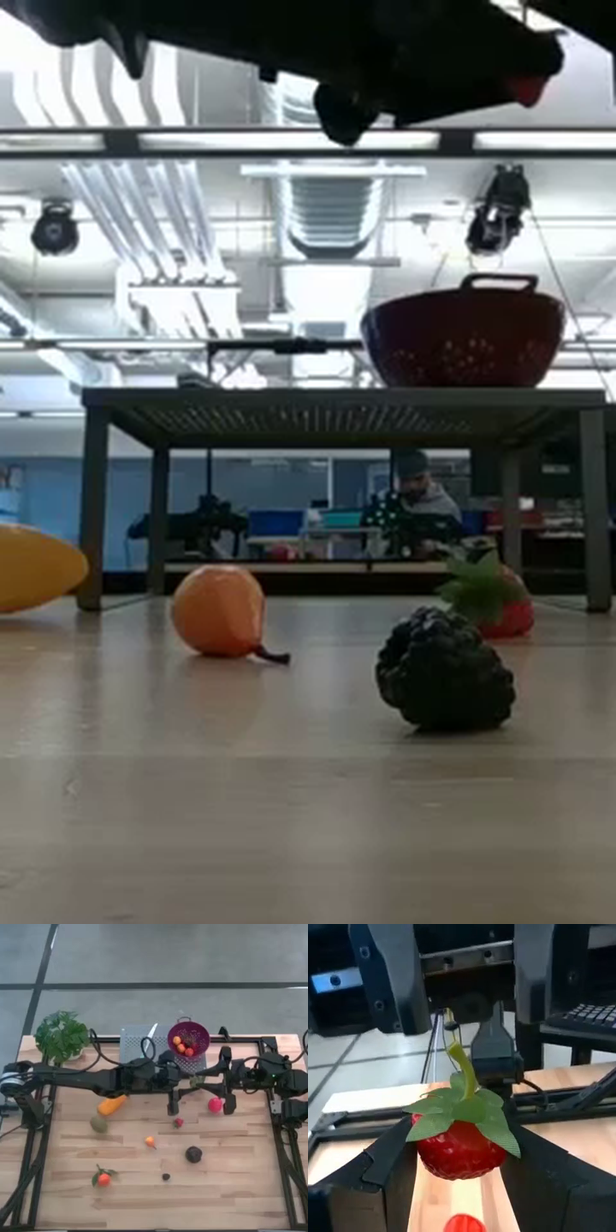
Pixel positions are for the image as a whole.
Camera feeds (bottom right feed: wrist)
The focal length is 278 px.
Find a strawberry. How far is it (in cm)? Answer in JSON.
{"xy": [458, 1141], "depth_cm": 9.2}
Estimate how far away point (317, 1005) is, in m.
0.154
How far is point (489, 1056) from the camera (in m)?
0.429
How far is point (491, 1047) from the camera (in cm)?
43.1
